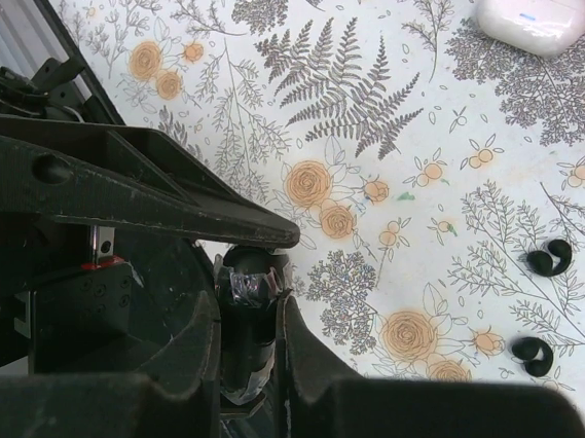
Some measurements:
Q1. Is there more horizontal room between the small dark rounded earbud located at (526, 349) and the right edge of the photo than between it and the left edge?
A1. No.

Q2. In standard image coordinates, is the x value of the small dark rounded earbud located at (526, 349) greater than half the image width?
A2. Yes.

